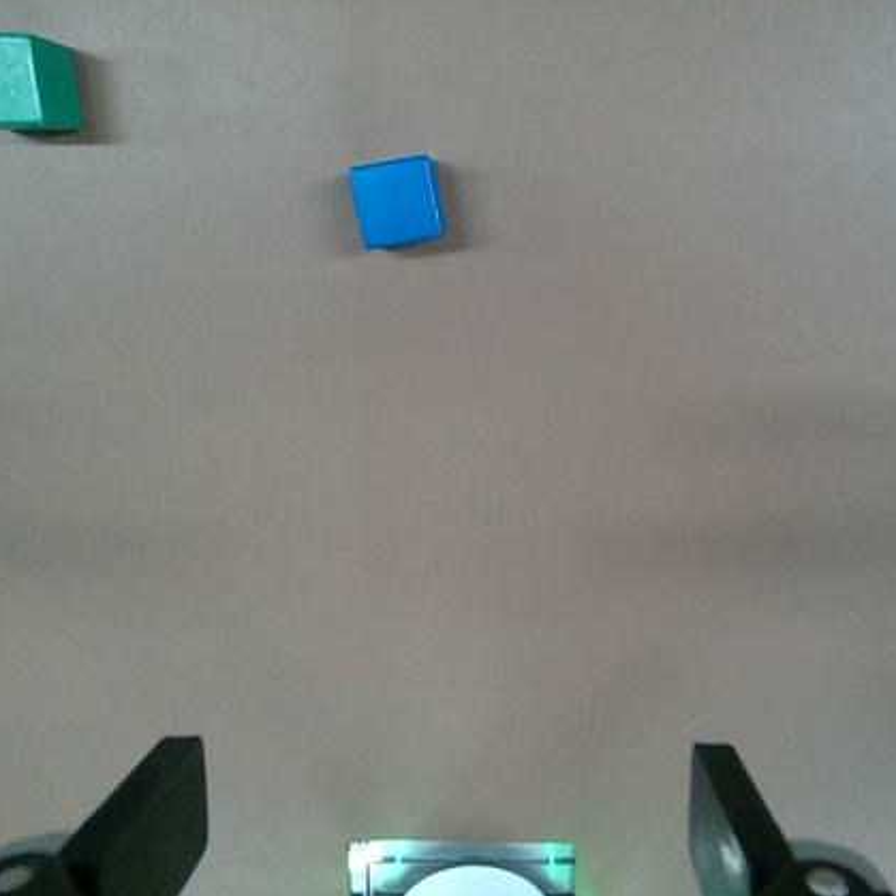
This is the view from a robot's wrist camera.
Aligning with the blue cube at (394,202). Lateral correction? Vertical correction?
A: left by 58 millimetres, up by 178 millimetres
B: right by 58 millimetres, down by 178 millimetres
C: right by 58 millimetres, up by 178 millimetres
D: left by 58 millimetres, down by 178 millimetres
A
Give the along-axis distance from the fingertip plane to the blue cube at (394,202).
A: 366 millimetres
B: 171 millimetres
A
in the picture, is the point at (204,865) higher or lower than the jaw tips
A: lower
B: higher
A
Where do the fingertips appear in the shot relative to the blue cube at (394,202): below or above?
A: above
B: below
B
